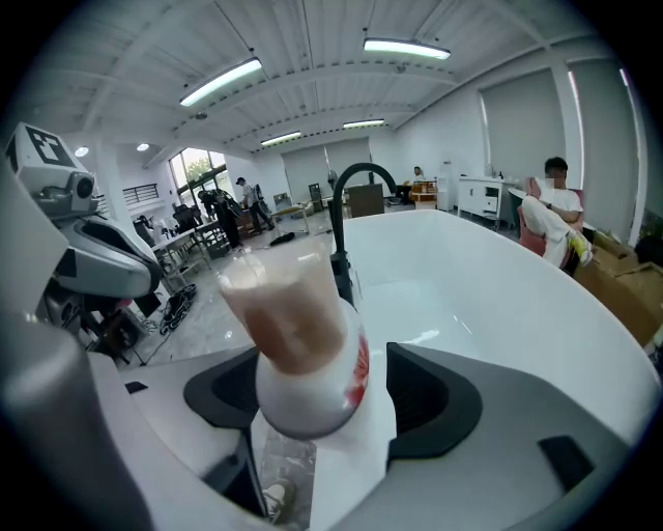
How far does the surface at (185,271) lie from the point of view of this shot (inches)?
Around 78.4 inches.
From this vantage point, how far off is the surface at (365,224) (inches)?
About 39.5 inches from the camera.
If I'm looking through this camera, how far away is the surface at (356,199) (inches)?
Maybe 77.0 inches.
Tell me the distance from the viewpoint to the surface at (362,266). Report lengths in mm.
1063 millimeters from the camera.
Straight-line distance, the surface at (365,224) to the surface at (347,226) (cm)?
Around 11.9 centimeters.
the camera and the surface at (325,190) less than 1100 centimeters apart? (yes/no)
yes
